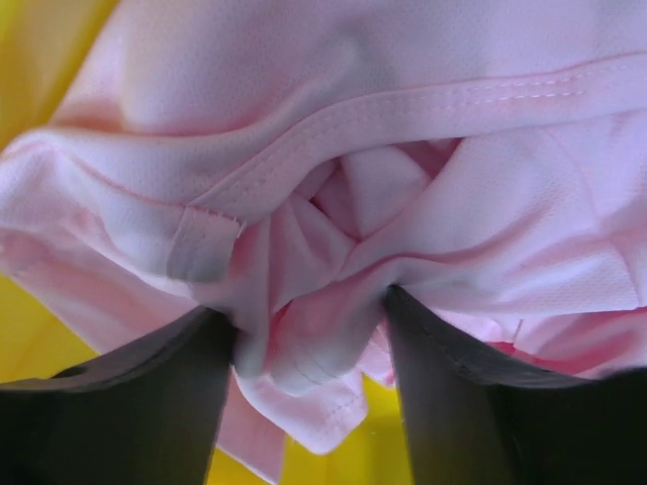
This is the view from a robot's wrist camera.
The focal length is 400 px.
Q1. What depth would a depth sensor at the camera report for the point at (260, 383) (inches)?
A1. Roughly 5.4 in from the viewpoint.

Q2. Work out how far the pink tee at (405, 152) is from the camera's viewpoint. Use inches.
A2. Close to 4.4 in.

Q3. Estimate the distance that separates the pink tee at (405, 152) and the point at (260, 383). Use inches.
A3. Straight line: 3.5 in.

